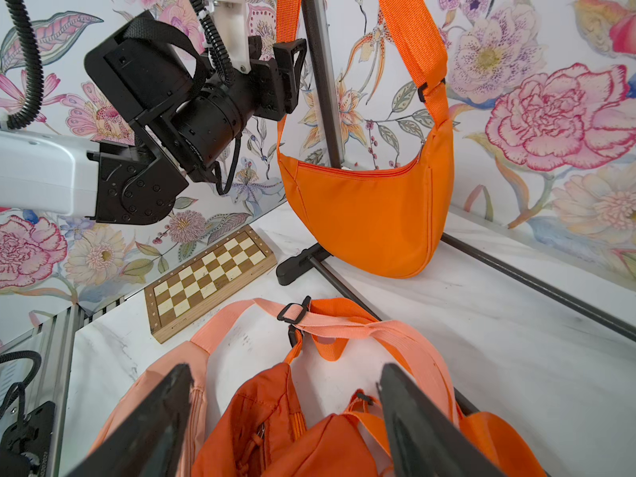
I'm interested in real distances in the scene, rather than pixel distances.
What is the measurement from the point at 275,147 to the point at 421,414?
65.1 cm

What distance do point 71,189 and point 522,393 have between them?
46.1 cm

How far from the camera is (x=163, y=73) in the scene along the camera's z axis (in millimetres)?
185

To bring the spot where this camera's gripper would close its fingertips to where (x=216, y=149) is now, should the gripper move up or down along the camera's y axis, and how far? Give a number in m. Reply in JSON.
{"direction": "up", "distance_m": 0.125}

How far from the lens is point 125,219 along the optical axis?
8.43 inches

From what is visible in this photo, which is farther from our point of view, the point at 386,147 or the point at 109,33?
the point at 386,147

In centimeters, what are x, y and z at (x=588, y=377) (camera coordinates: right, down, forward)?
(27.3, 13.2, 31.9)

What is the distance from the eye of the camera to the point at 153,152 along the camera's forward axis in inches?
8.13

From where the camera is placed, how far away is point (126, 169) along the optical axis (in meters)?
0.198

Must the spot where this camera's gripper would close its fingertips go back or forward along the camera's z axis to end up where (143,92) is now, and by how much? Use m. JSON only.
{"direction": "forward", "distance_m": 0.085}

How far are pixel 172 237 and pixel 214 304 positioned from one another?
0.252 m

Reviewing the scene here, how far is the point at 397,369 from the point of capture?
9.3cm

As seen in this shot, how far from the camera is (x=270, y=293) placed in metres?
0.463

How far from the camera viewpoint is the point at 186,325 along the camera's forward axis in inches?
17.33

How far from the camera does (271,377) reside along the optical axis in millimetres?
314

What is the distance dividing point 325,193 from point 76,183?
0.315m

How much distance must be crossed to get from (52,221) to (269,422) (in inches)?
21.09

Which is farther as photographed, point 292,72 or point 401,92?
point 401,92

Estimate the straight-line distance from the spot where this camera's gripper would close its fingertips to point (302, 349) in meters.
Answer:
0.304

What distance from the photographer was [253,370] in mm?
374

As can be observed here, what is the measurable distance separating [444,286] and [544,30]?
0.317m

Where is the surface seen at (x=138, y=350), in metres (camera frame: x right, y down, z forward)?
(-0.309, 0.179, 0.426)

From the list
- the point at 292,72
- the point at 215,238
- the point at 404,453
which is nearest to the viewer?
the point at 404,453

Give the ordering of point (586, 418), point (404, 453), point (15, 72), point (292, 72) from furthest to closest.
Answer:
point (15, 72) → point (586, 418) → point (292, 72) → point (404, 453)

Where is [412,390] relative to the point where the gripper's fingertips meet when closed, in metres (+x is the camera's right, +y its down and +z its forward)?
(0.039, -0.006, -0.012)

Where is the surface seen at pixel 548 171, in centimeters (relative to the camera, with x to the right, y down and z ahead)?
(32.0, -8.9, 41.9)

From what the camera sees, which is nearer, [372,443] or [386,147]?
[372,443]
